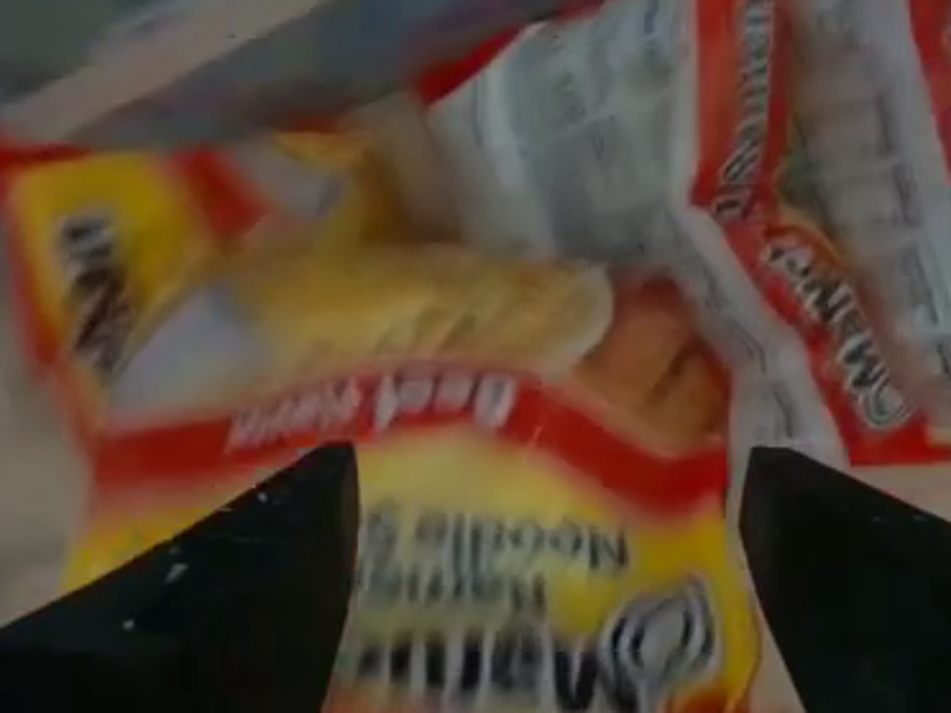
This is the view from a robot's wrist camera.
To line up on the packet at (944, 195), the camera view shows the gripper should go up.
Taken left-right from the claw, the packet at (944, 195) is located 80 mm to the right.
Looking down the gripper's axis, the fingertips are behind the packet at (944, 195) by 67 mm.
